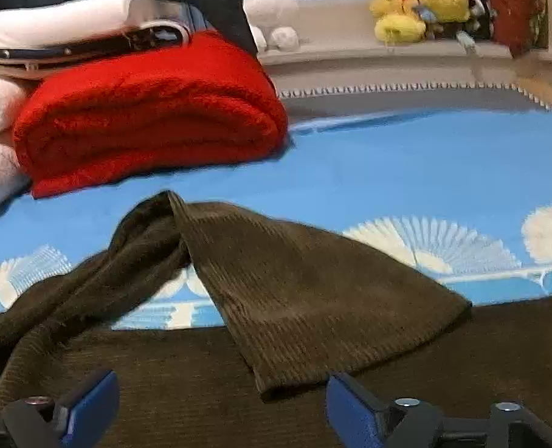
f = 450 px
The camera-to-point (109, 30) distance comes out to 0.862 m.
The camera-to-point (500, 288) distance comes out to 0.510 m.
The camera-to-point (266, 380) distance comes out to 0.396 m.
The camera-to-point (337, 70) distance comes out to 1.324 m.
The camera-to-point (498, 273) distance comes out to 0.535 m.
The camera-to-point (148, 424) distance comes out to 0.382 m.
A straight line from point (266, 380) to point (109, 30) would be 0.806 m long.
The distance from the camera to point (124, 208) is 0.812 m.
